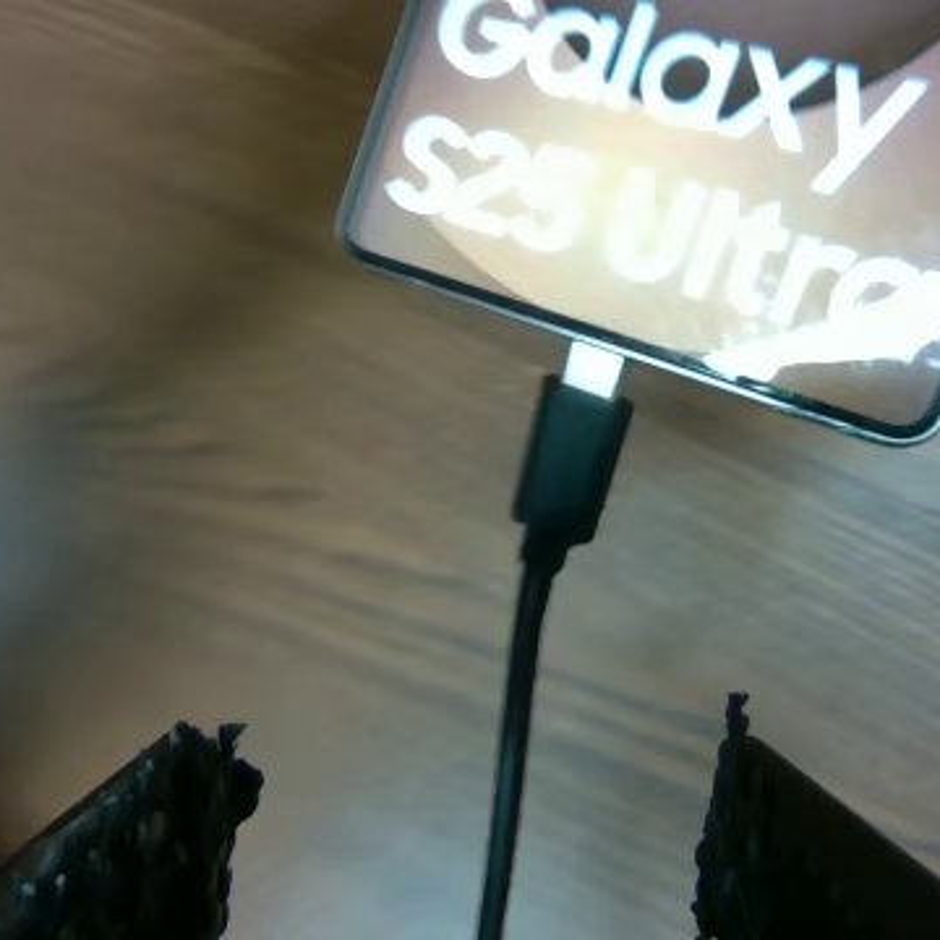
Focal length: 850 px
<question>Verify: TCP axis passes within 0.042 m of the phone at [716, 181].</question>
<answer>No.</answer>
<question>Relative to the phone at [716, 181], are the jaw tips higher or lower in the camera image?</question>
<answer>Lower.</answer>
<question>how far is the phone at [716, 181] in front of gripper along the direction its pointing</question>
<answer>0.027 m.</answer>
